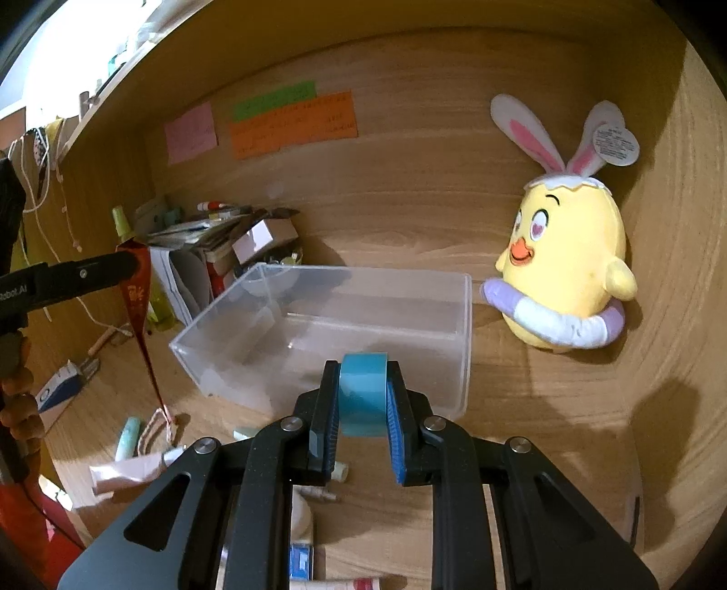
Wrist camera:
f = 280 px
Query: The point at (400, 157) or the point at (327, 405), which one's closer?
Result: It looks like the point at (327, 405) is nearer.
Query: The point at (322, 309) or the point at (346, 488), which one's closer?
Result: It looks like the point at (346, 488) is nearer.
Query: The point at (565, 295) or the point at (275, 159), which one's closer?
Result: It looks like the point at (565, 295) is nearer.
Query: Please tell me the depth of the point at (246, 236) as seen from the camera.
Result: It's 36.8cm away.
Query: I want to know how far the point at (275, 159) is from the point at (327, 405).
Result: That's roughly 38.9cm.
